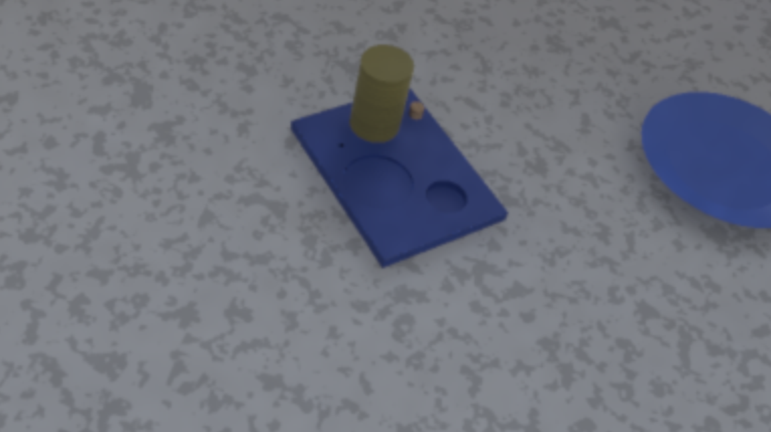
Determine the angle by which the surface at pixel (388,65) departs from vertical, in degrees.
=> 90°.
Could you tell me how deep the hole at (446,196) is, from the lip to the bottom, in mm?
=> 8 millimetres.
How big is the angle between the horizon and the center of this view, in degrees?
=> 51°.
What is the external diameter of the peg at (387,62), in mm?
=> 40 millimetres.
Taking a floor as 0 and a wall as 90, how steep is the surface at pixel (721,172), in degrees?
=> 0°.
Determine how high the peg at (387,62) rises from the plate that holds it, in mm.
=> 66 millimetres.
